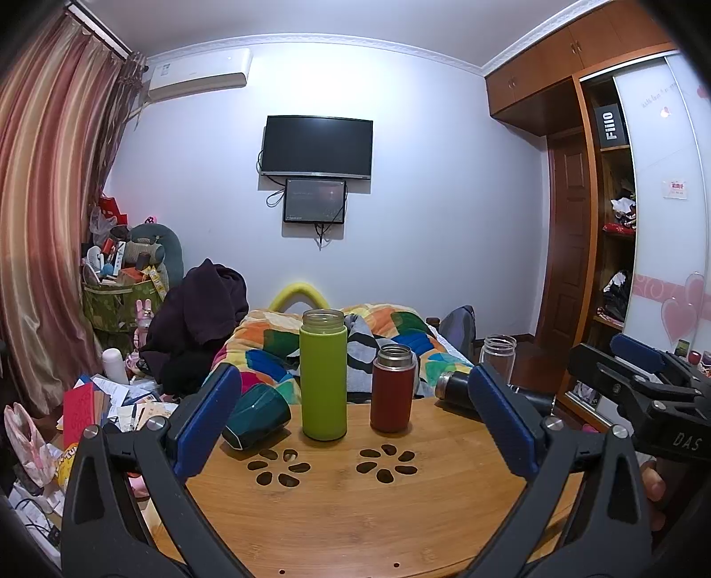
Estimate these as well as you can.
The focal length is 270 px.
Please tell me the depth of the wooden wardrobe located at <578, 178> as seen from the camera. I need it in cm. Roughly 161.8 centimetres from the viewpoint.
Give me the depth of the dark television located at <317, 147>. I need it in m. About 1.640 metres.
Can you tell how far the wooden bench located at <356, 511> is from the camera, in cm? I'd say 21.1 centimetres.
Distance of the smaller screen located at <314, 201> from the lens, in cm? It's about 171.1 centimetres away.
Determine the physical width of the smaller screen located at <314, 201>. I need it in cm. Roughly 39.5 centimetres.
